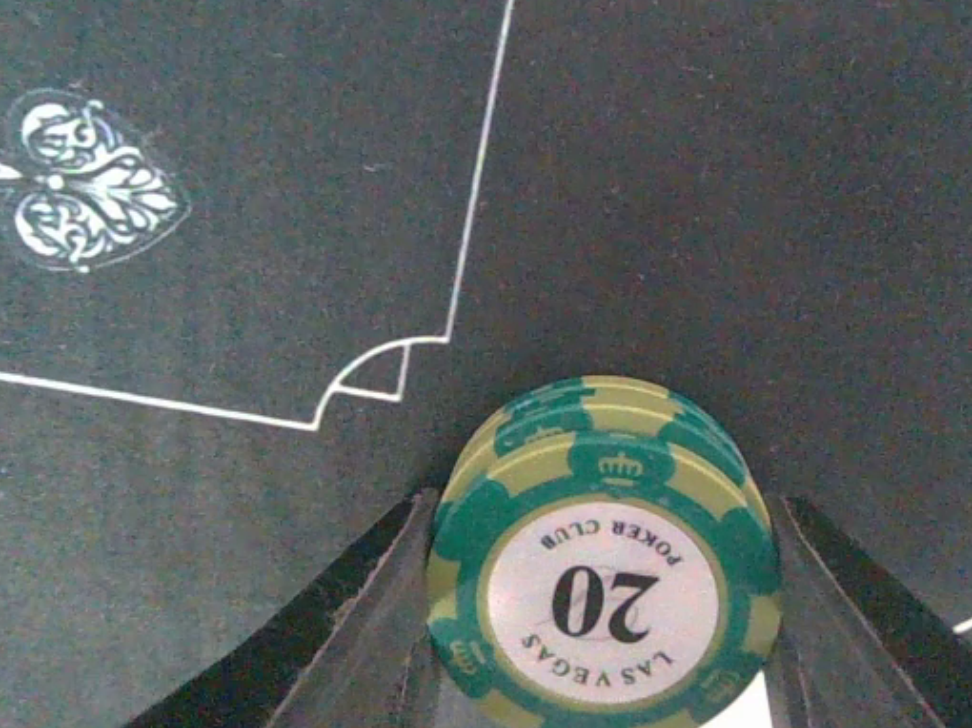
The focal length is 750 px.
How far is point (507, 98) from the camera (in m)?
0.085
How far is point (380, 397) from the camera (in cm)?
9.1
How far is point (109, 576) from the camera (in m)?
0.093
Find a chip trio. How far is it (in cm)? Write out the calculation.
Pixel: (601, 570)
Endpoints: (429, 554), (774, 554)
Size in the image = 774 - 429 = 345 px
Real size ≈ 3.8 cm
Depth = focal length × real size / size in the image = 750 × 3.8 / 345 = 8.3 cm
